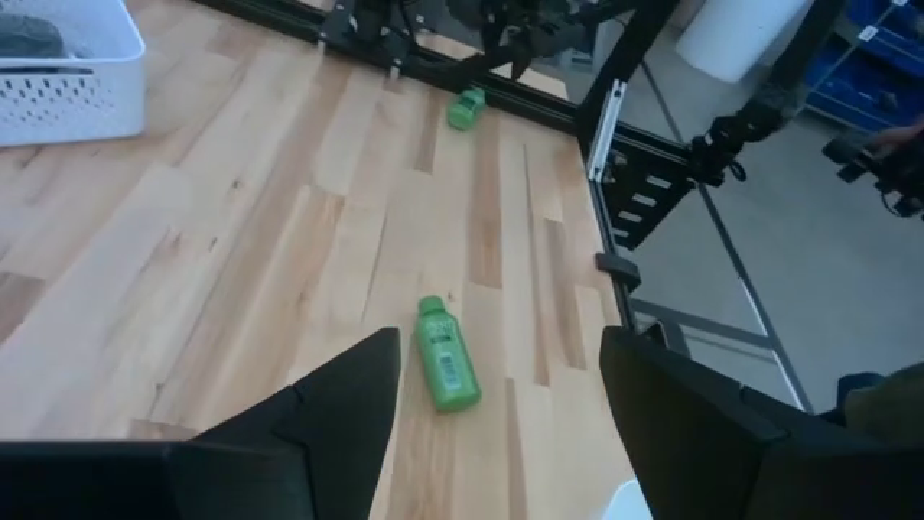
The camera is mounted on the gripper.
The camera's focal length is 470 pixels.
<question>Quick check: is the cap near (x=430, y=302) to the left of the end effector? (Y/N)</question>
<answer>Y</answer>
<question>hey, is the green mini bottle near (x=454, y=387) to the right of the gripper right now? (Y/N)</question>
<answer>N</answer>
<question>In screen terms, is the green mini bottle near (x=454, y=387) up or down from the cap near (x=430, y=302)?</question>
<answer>down</answer>
